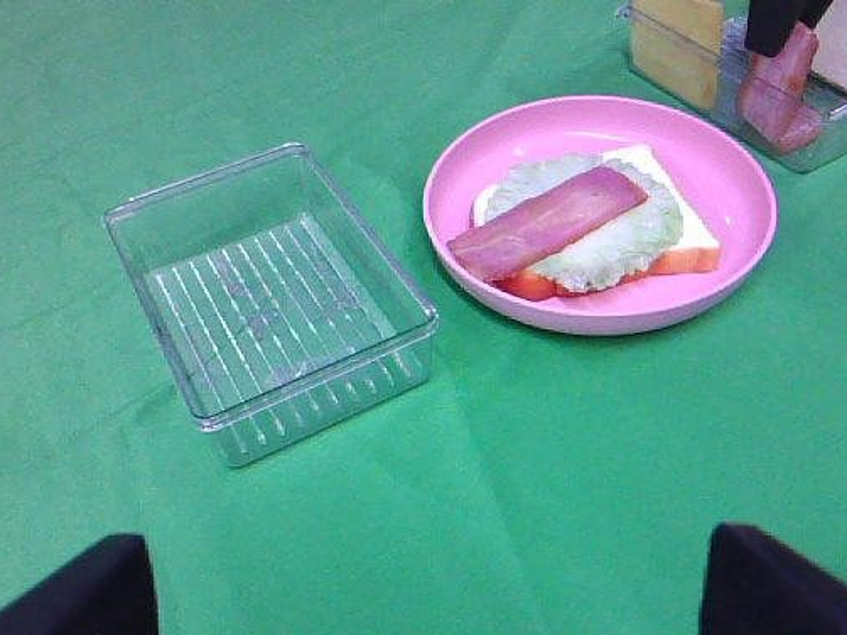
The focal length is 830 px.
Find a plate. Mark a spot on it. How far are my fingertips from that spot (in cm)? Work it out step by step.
Where the fingertips would meet: pixel (424, 587), depth ≈ 12.1 cm
Plate: pixel (722, 181), depth ≈ 53.4 cm
Forward = object depth − fingertip depth = 53.4 − 12.1 = 41.3 cm
Right of the fingertips ≈ 19.0 cm
Down from the fingertips ≈ -15.1 cm
Total distance = √(forward² + right² + down²) = √(41.3² + 19.0² + (-15.1)²) = 47.9 cm
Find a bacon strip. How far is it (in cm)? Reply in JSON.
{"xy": [550, 220], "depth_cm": 49.8}
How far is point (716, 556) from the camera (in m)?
0.12
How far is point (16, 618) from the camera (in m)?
0.09
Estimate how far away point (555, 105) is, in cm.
57.4
